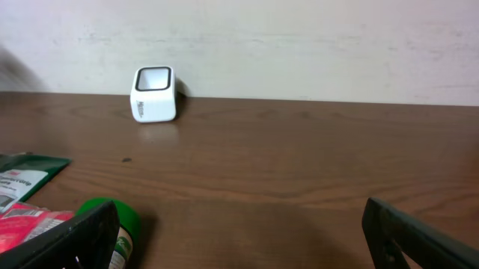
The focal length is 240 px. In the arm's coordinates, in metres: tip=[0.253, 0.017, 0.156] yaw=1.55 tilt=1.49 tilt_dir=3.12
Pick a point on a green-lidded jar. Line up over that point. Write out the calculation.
Green-lidded jar: at (130, 223)
Where the gripper would land: below the image
Error right in the image ~ -0.108 m
Error up in the image ~ 0.098 m
Image right, in the arm's axes = (cos(yaw), sin(yaw)) = (cos(1.55), sin(1.55)) = (0.021, 1.000)
Image up, in the arm's axes = (-sin(yaw), cos(yaw)) = (-1.000, 0.021)
Move = error right * image right + error up * image up = -0.108 * (0.021, 1.000) + 0.098 * (-1.000, 0.021) = (-0.100, -0.106) m
Target = tip + move = (0.253, 0.017) + (-0.100, -0.106) = (0.153, -0.089) m
Distance to move = sqrt((-0.100)**2 + (-0.106)**2) = 0.146 m
Lined up before moving (within 0.02 m)? 0.146 >= 0.02, so no
